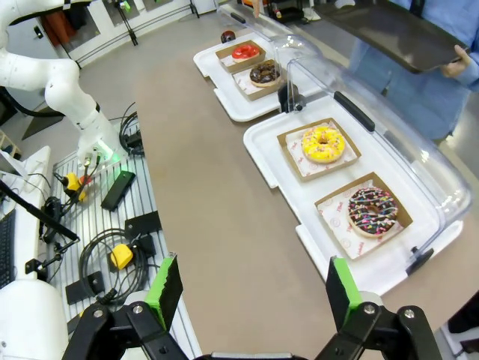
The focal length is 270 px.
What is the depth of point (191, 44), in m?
2.767
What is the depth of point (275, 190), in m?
0.552
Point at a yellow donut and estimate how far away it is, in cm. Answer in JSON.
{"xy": [323, 142], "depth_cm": 56.1}
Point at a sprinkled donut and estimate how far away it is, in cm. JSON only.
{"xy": [371, 208], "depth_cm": 43.7}
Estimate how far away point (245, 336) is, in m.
0.406
